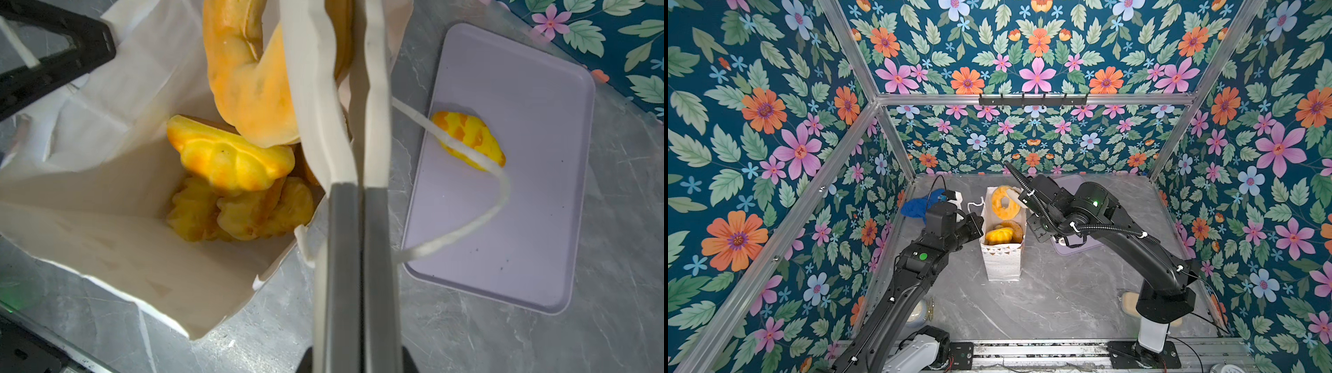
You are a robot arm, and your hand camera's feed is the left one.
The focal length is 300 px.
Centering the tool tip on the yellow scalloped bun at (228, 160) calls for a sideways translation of 9 centimeters left.
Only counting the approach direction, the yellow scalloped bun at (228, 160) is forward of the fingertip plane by 14 centimeters.
